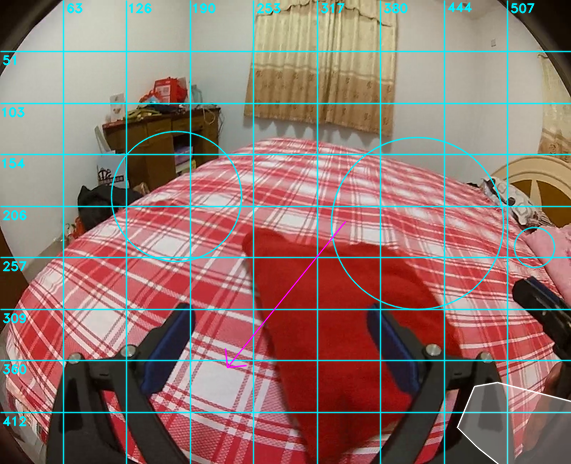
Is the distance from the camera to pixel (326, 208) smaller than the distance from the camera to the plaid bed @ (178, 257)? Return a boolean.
false
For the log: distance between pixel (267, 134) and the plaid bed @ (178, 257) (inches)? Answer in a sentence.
As the crow flies, pixel (267, 134) to the plaid bed @ (178, 257) is 82.7 inches.
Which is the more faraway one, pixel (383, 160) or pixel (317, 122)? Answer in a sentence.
Of pixel (383, 160) and pixel (317, 122), the more remote from the camera is pixel (317, 122).
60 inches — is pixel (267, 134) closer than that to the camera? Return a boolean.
false
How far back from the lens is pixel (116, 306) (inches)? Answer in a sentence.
In this image, the depth of pixel (116, 306) is roughly 7.9 inches.
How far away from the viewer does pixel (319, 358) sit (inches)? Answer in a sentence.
Relative to the camera, pixel (319, 358) sits at a depth of 6.1 inches.
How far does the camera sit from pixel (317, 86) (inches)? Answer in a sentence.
The scene depth at pixel (317, 86) is 62.8 inches.
